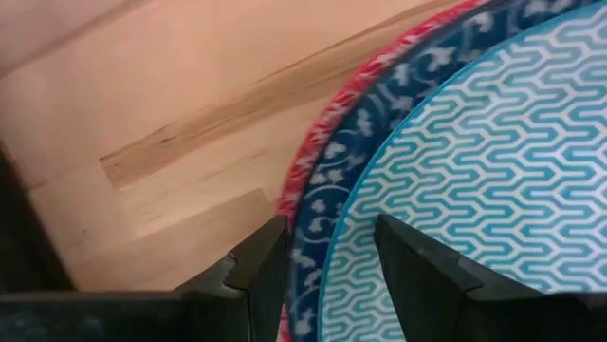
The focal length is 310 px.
Prompt: Find out if the table at column 143, row 114 is farther than 6 centimetres from the camera
Yes or no?
Response: yes

Prompt: camera distance: the spot at column 506, row 231 less than the spot at column 269, row 172? Yes or no?
Response: yes

Prompt: Depth estimate for the spot at column 266, row 211, please. (Unit: cm) Tell me briefly.
Response: Estimated at 14.3 centimetres.

